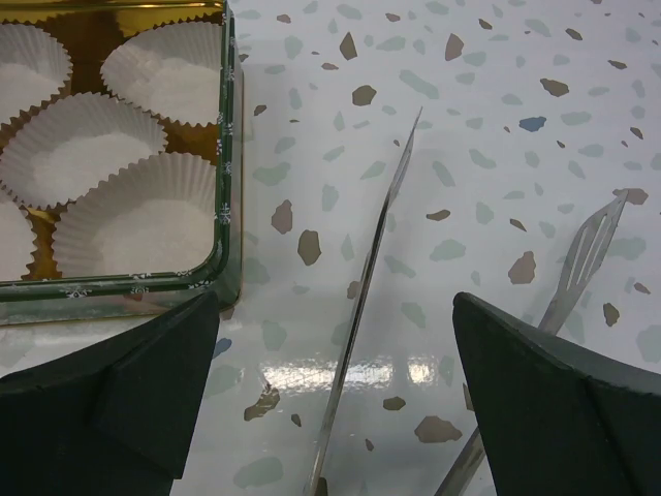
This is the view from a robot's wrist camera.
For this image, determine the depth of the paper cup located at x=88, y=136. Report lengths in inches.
Roughly 8.4 in.

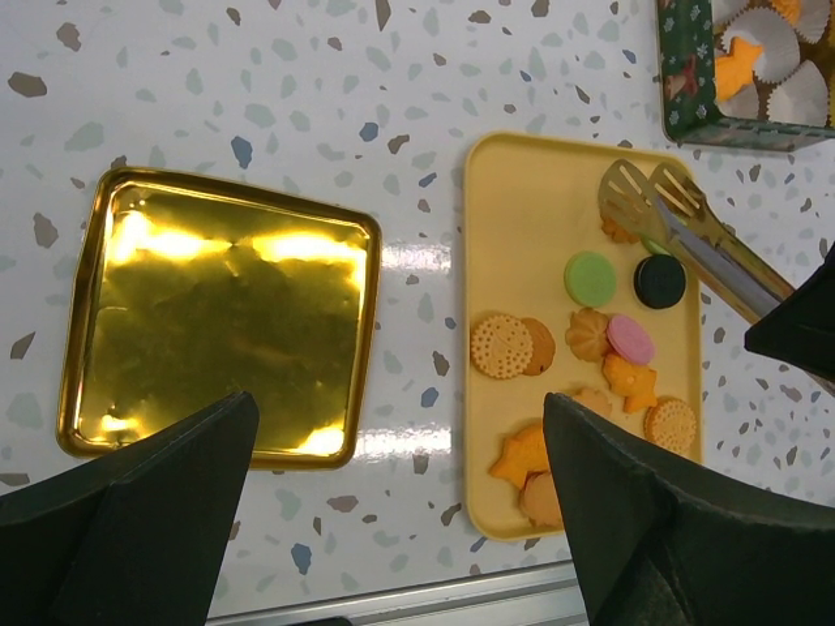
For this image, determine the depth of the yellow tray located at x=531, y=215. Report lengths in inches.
Roughly 15.7 in.

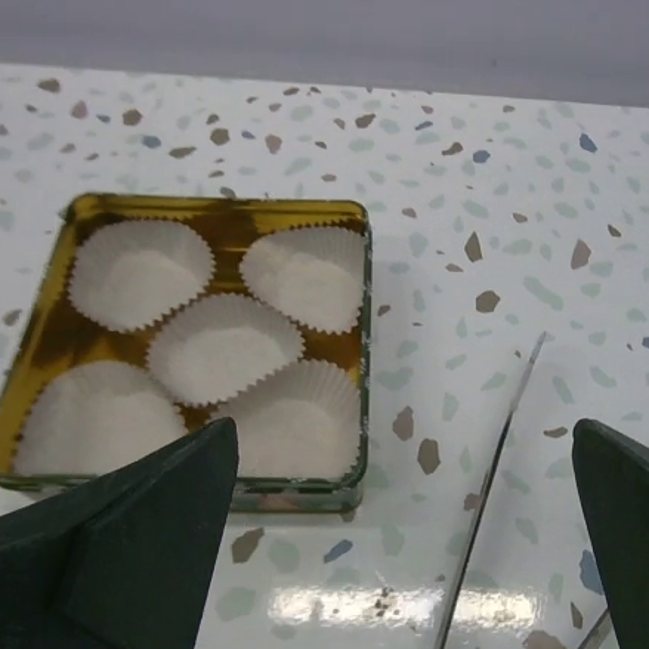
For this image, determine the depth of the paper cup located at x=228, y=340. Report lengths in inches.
Roughly 12.5 in.

